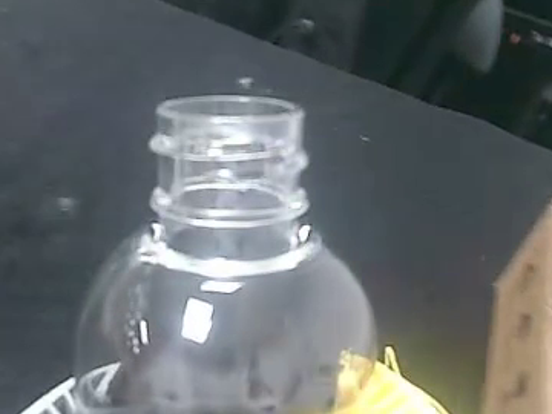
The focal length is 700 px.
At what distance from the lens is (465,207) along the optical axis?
374mm

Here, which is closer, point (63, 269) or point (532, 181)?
point (63, 269)

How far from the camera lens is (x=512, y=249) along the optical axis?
357mm

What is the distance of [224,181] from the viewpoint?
8.5cm

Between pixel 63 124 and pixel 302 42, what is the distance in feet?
1.167

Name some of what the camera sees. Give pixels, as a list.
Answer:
- clear bottle (229, 307)

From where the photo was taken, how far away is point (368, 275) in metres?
0.313

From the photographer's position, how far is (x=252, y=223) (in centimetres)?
8.6

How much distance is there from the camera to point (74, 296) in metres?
0.256

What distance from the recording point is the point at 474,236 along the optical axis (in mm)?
357

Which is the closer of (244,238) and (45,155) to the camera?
(244,238)

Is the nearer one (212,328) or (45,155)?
(212,328)

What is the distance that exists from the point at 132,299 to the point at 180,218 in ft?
0.044

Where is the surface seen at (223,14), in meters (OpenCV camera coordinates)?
(-0.049, -0.175, 0.647)

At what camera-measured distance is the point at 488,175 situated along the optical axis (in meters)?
0.403

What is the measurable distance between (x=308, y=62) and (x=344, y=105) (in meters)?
0.046

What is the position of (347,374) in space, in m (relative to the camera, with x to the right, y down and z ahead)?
(0.010, 0.023, 0.094)
